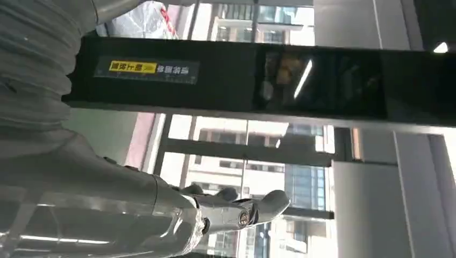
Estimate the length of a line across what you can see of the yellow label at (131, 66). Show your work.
True span ~ 9.4 cm
Edge pixels: (109, 65), (156, 68)
Span in the image = sqrt((156 - 109)**2 + (68 - 65)**2) = 47 px
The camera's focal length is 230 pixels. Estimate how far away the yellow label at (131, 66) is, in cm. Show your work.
Depth = focal length * true span / span in the image = 230 * 9.4 / 47 = 46.0 cm
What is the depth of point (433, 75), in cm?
39.8
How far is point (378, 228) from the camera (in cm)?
231.1
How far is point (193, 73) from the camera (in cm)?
42.9
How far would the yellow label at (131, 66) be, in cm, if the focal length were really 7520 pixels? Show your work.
Depth = focal length * true span / span in the image = 7520 * 9.4 / 47 = 1504.0 cm
